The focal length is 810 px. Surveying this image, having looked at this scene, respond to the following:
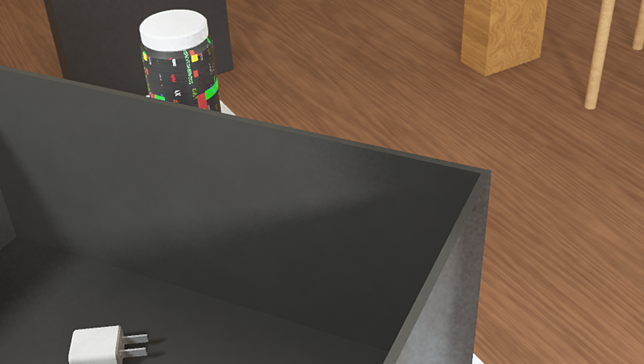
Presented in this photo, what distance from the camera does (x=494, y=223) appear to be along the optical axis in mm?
1697

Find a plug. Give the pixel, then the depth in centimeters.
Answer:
(103,346), 55.9 centimeters

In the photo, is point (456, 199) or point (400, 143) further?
point (400, 143)

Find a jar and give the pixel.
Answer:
(180, 59)

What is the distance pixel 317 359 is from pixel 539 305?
3.351ft

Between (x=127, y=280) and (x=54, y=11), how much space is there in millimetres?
1481

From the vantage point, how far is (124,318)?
60.6cm

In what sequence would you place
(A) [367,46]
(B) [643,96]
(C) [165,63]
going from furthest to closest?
(A) [367,46], (B) [643,96], (C) [165,63]

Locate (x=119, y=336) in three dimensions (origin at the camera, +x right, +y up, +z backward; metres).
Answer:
(-0.141, -0.108, -0.568)

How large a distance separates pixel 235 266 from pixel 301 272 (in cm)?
5.5

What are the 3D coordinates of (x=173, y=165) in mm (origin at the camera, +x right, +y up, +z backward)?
(-102, 11, -557)

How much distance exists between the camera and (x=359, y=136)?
6.528 ft

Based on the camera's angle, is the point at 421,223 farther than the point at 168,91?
No

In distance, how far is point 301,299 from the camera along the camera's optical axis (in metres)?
0.578

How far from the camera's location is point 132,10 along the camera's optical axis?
2.050 m

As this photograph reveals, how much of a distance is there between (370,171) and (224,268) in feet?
0.540

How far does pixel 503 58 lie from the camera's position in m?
2.201

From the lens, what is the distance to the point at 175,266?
62.0 cm

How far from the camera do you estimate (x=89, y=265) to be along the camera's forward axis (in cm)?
65.6
